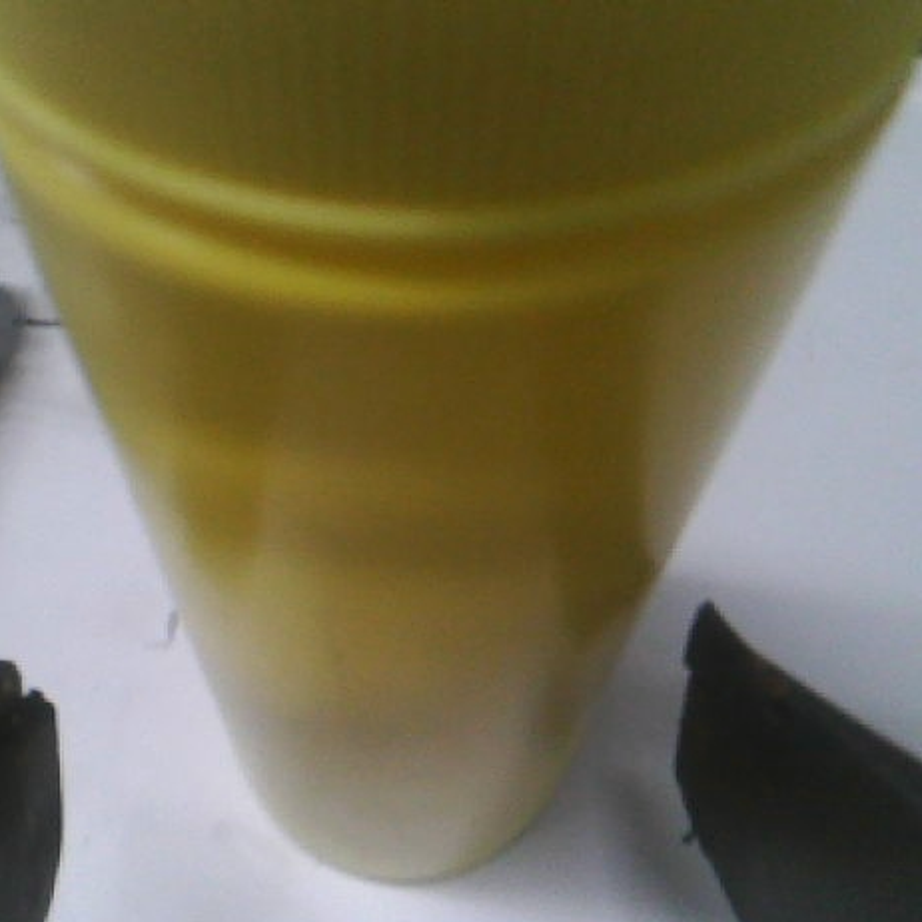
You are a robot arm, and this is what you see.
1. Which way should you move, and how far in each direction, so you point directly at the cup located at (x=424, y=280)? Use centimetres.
About 0.2 centimetres to the right and 6.0 centimetres up.
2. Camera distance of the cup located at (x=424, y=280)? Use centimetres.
Estimated at 5.9 centimetres.
